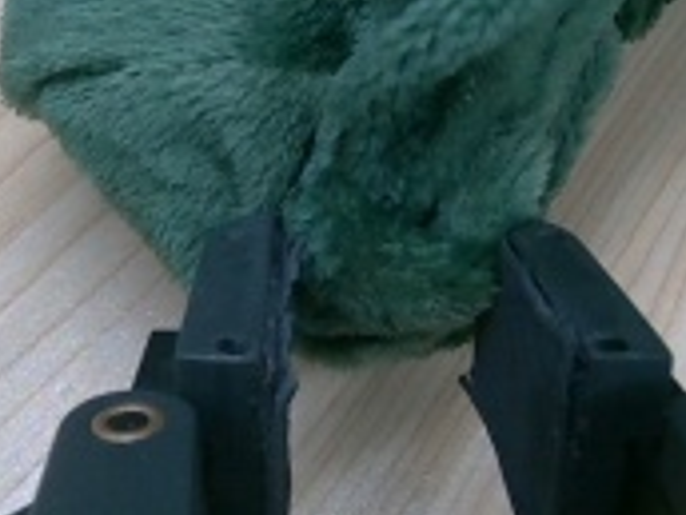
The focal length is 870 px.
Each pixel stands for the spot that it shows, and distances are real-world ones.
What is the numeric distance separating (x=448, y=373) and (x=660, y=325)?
1.47 inches

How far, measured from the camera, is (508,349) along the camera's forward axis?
0.300 ft

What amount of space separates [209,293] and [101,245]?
0.245 feet

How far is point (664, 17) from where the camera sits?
176 millimetres

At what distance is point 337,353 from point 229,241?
56 millimetres

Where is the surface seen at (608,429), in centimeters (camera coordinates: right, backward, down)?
(2.3, -7.7, 1.5)

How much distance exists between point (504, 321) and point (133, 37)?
5.4 centimetres

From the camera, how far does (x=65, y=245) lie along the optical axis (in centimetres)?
15.1

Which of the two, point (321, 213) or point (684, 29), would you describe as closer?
point (321, 213)

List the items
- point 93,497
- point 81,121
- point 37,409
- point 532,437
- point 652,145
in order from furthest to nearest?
point 652,145
point 37,409
point 81,121
point 532,437
point 93,497

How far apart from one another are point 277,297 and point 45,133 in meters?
0.09

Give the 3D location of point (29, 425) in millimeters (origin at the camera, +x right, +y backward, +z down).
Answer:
(-51, -138, 27)

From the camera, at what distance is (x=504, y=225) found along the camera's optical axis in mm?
96

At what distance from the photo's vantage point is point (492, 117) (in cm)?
9.1

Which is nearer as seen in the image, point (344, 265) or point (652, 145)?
point (344, 265)

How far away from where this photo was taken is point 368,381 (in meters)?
0.14

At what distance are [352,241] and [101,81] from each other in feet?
0.12

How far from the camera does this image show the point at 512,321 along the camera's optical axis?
90 mm

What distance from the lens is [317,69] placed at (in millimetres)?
99

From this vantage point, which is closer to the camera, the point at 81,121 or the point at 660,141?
the point at 81,121

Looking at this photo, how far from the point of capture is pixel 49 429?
0.453 ft

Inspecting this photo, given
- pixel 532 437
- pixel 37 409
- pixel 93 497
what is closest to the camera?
pixel 93 497

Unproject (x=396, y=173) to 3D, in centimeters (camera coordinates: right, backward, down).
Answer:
(0.6, -9.3, -0.9)
